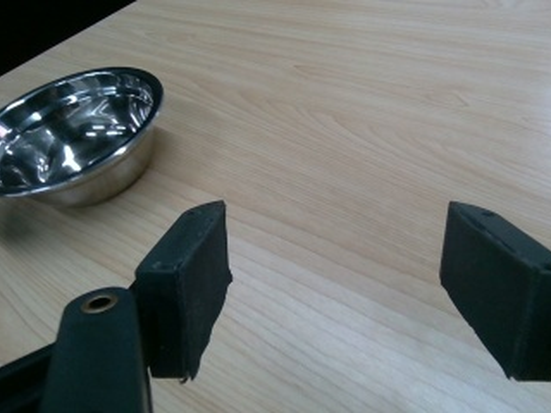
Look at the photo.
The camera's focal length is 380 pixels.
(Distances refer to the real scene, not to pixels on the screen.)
d(the point at (395, 241), the point at (451, 128)) ... 0.107 m
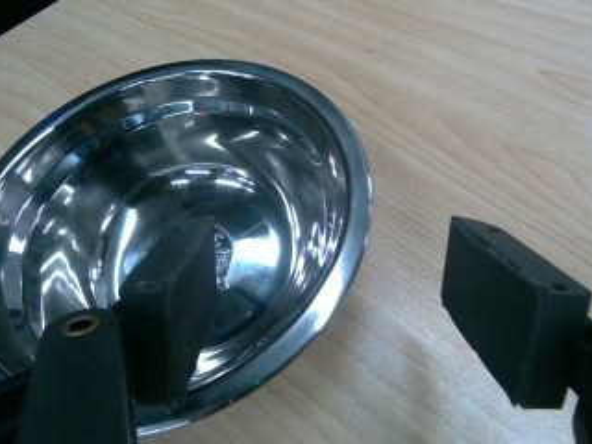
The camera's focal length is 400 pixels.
d(the point at (515, 134), the point at (176, 73)) ... 0.150 m
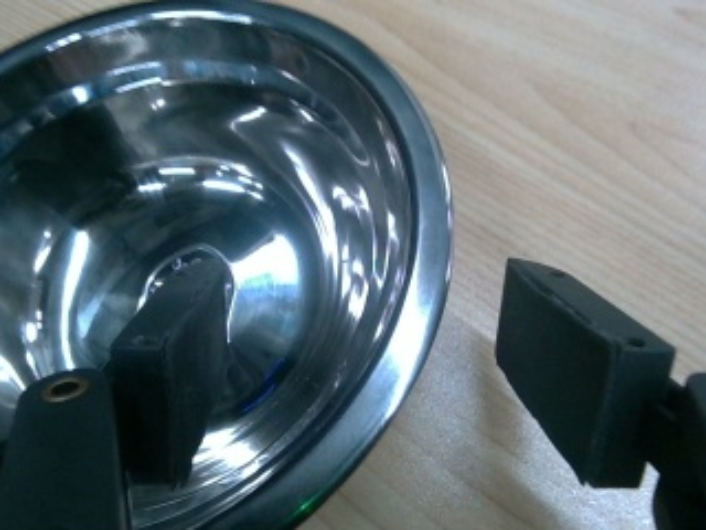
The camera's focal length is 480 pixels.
d(the point at (71, 186), the point at (294, 281)) ... 0.068 m
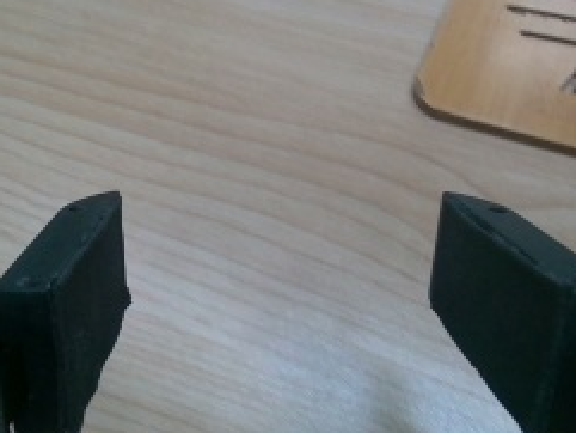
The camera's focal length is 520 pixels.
d(the point at (362, 94), the point at (505, 228)) ... 0.118 m
